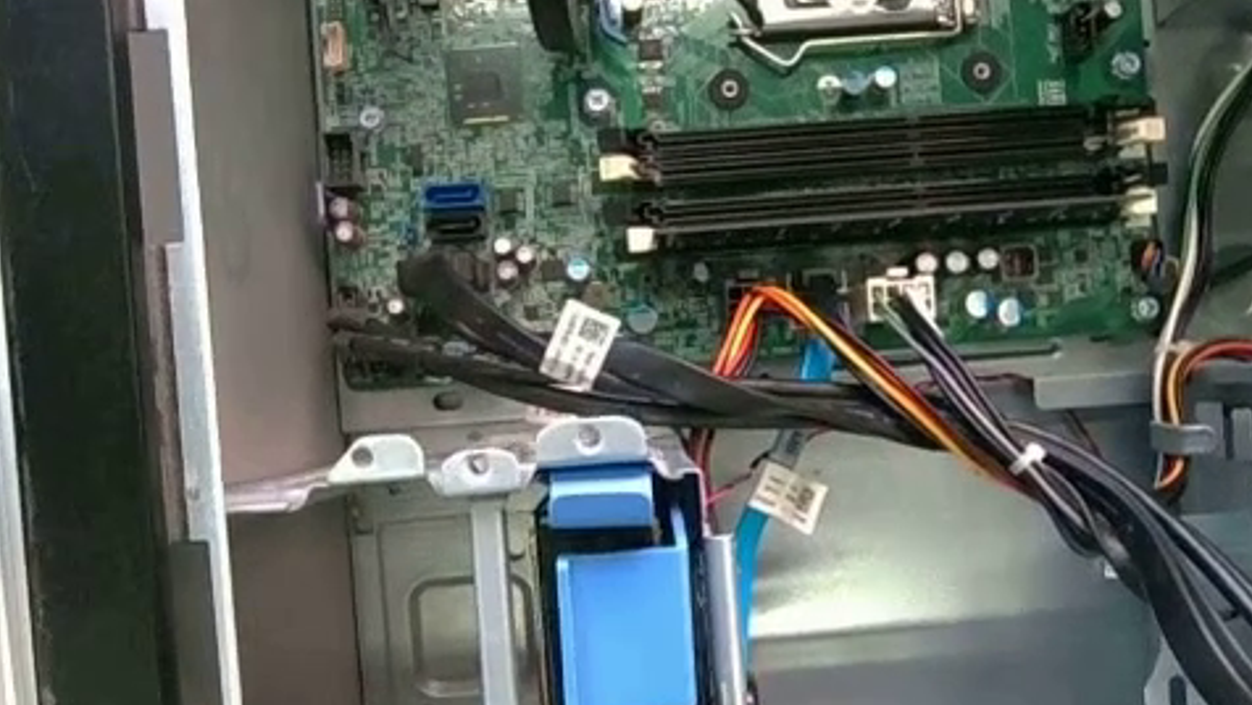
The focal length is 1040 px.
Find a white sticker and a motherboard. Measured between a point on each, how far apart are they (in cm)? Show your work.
White sticker: pixel (585, 332), depth ≈ 23.3 cm
Motherboard: pixel (679, 35), depth ≈ 30.4 cm
Offset across the image ≈ 9.5 cm
Depth offset = 30.4 - 23.3 = 7.1 cm
Straight-line distance = √(offset across the image² + depth offset²) = √(9.5² + 7.1²) = 11.9 cm
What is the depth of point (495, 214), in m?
0.303
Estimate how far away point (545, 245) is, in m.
0.304
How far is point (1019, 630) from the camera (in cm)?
32.5
